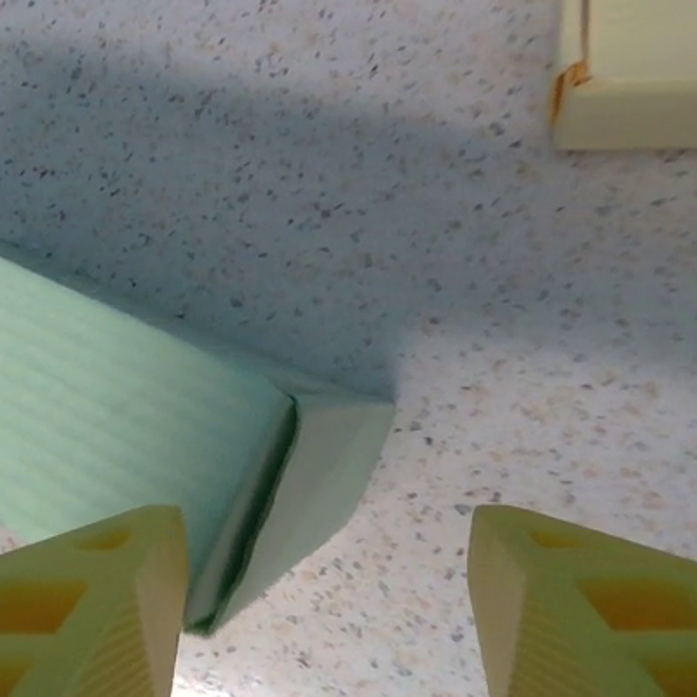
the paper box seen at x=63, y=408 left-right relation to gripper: left
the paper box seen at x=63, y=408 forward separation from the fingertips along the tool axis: 28 mm
